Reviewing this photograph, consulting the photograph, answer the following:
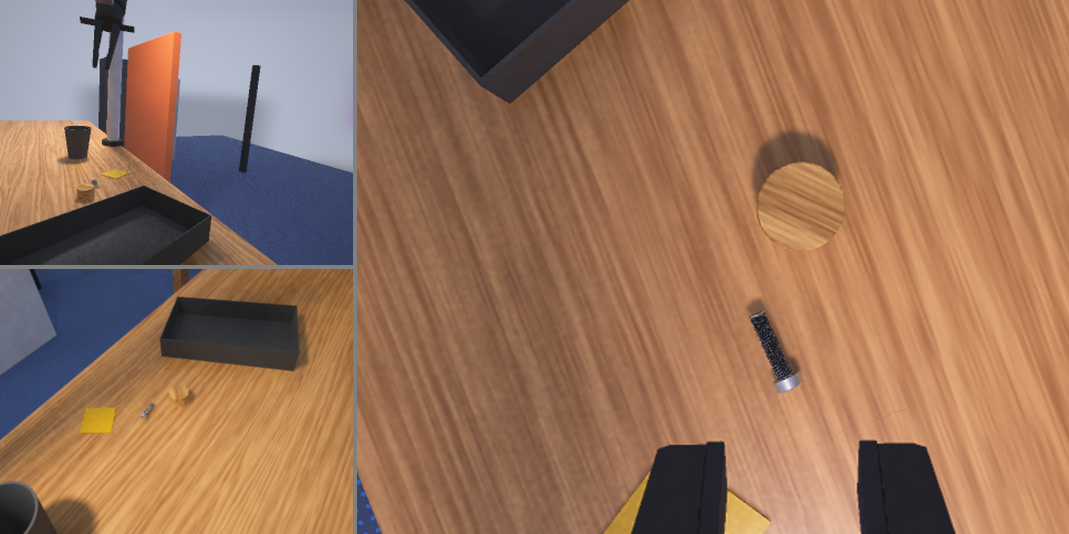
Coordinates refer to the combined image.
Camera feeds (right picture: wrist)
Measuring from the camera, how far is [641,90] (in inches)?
15.98

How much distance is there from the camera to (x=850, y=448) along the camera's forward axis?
408mm

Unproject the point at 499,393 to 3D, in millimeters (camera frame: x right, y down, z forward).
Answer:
(-92, 54, 411)

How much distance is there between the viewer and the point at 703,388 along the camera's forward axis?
40.9 cm

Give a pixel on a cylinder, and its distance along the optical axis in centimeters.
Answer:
[801,205], 38.3 centimeters

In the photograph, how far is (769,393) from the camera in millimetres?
408

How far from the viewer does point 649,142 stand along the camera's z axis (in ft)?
1.333

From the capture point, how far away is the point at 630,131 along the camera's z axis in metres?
0.406

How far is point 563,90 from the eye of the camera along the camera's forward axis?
40.7 centimetres

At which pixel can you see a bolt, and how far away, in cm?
(775, 355), 39.9 cm

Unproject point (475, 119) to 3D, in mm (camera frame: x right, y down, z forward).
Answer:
(-102, -63, 408)

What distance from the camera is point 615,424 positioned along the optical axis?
41.0 centimetres

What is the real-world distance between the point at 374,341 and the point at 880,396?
0.220 m
